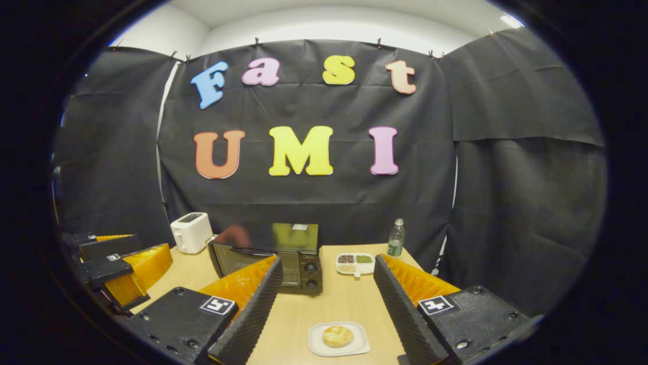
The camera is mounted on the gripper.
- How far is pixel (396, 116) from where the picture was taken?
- approx. 995 mm
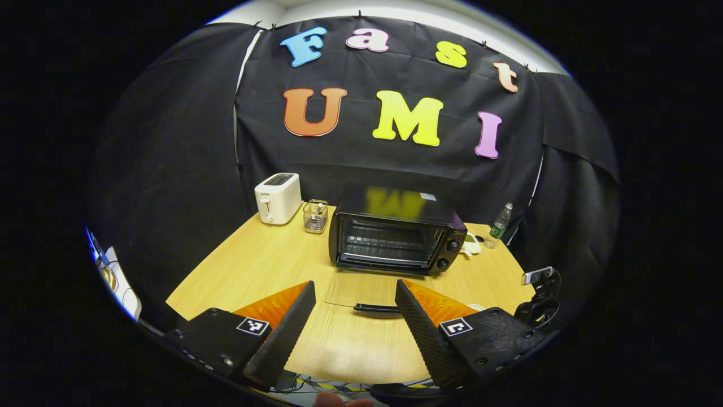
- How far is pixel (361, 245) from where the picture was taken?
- approx. 501 mm
